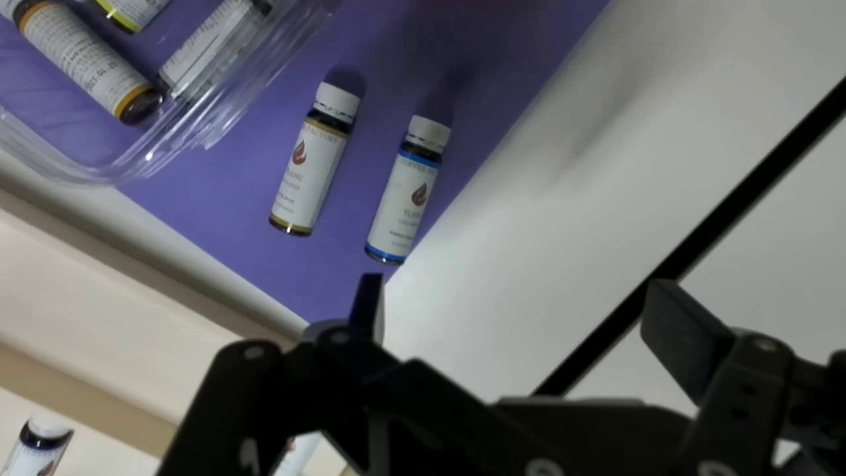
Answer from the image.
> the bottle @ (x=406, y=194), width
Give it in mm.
roughly 22mm
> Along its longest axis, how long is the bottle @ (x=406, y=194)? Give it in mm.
around 77mm
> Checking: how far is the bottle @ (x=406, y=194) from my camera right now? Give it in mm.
It's about 248mm away.
